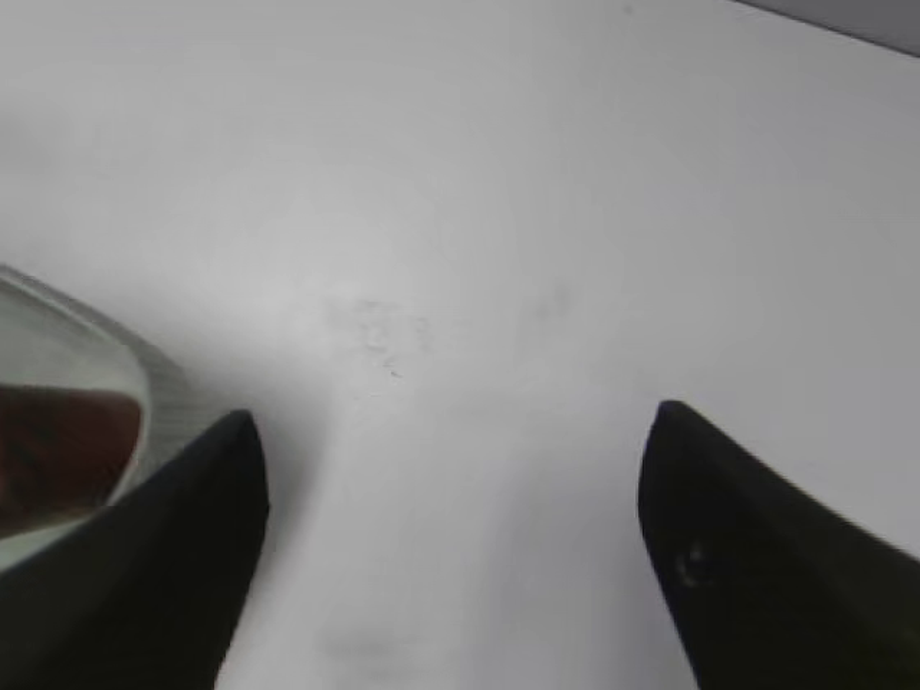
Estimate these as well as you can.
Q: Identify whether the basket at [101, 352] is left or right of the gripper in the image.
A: Left
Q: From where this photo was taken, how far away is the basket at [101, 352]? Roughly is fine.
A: 41 centimetres
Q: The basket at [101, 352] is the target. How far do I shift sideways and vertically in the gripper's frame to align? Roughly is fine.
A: Left: 20 centimetres, then down: 12 centimetres
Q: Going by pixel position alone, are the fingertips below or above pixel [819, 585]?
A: Above
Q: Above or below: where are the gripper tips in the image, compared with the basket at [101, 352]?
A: Below
